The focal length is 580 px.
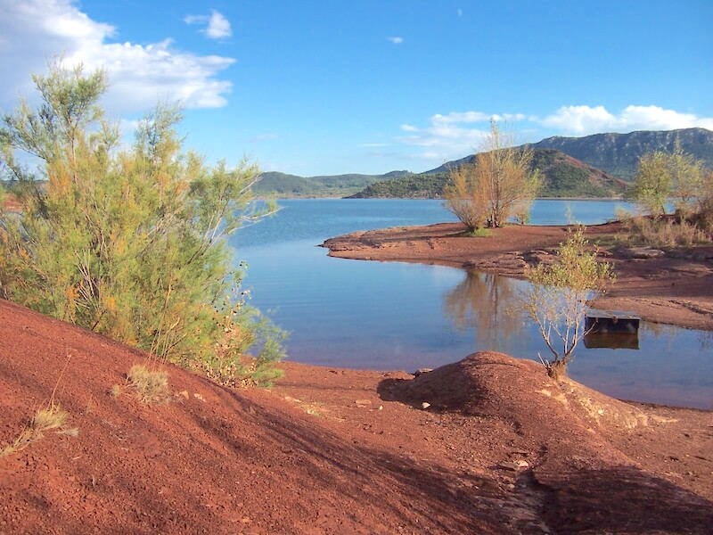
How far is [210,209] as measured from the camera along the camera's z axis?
31.7 feet

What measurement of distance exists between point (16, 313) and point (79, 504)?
3.29m

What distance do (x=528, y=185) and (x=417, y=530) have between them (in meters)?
41.1

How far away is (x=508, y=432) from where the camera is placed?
8.81m

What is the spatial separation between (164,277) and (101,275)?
833mm

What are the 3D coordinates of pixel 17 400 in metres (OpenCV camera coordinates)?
(-2.45, 0.96, 4.23)

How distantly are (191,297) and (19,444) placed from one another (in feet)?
15.7

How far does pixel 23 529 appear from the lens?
3125mm

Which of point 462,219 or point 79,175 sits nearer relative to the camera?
point 79,175

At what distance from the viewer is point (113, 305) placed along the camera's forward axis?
7.39 metres

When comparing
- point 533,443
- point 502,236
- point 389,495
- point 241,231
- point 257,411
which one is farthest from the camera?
point 241,231

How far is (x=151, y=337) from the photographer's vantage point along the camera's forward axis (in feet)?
25.5

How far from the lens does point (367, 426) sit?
8219 millimetres

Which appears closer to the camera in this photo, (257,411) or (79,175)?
(257,411)

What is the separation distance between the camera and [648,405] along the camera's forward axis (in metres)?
12.1

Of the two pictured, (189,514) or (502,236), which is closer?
(189,514)

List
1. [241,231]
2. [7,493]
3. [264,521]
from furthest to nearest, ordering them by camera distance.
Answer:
[241,231]
[264,521]
[7,493]

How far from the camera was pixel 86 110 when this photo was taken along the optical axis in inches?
397

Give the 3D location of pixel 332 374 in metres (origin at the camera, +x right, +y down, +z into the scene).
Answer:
(-0.53, 2.40, 13.16)

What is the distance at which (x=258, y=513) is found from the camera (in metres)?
4.13

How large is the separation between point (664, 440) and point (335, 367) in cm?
739

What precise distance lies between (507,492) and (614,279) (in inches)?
281

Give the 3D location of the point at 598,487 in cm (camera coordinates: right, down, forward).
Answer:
(276, 251, 667)
